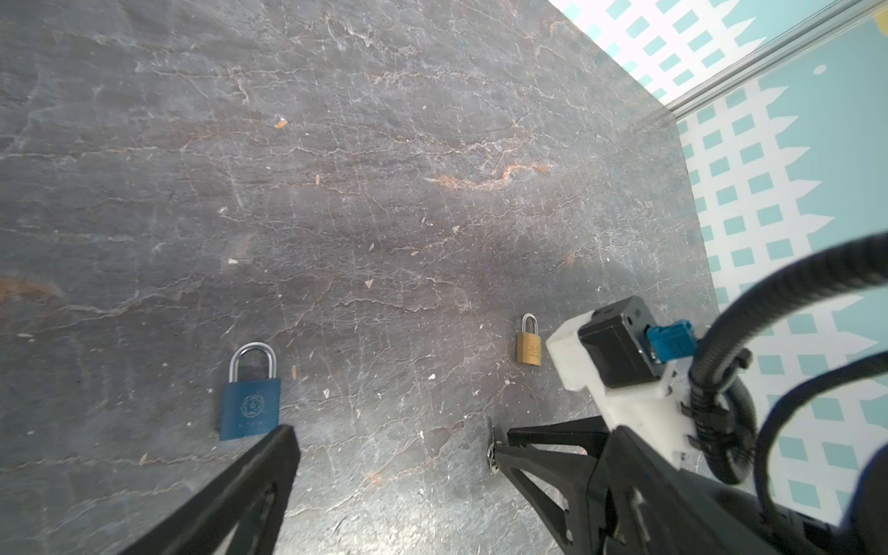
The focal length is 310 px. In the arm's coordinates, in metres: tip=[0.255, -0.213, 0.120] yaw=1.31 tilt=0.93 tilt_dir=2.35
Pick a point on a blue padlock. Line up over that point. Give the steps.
Blue padlock: pixel (250, 406)
Going straight down, the gripper lands at: (340, 410)
Offset right in the image ≈ -0.046 m
Offset up in the image ≈ 0.006 m
Image right, in the arm's axes = (cos(yaw), sin(yaw)) = (cos(1.31), sin(1.31)) = (0.258, 0.966)
Image up, in the arm's axes = (-sin(yaw), cos(yaw)) = (-0.966, 0.258)
Move = offset right × image right + offset up × image up = -0.046 × (0.258, 0.966) + 0.006 × (-0.966, 0.258) = (-0.018, -0.043) m
Goal = tip + move = (0.255, -0.213) + (-0.018, -0.043) = (0.237, -0.256) m
Length of the move = √((-0.018)² + (-0.043)²) = 0.047 m
Lined up before the move (within 0.02 m)? 0.047 ≥ 0.02, so no
